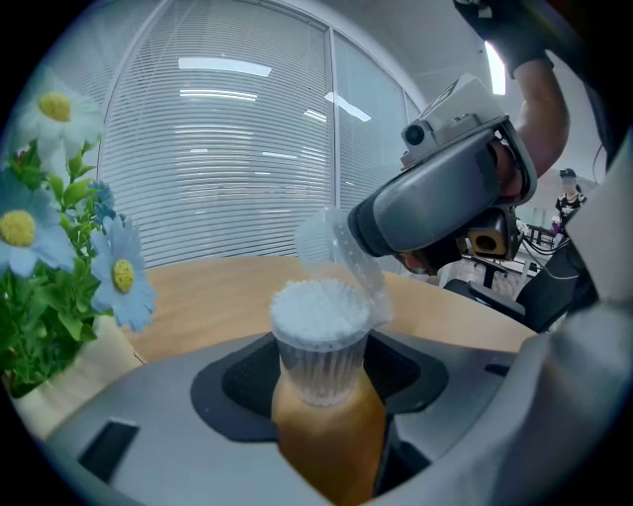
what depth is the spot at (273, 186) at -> 0.589 m.
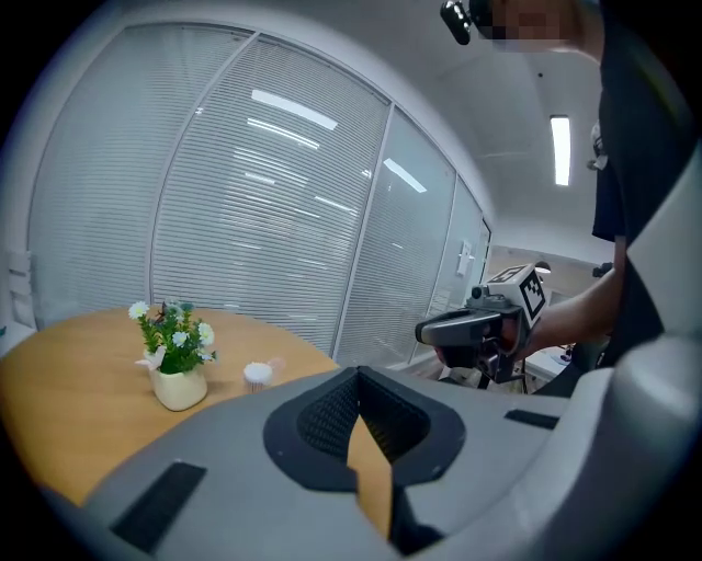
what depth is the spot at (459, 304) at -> 2.210 m.
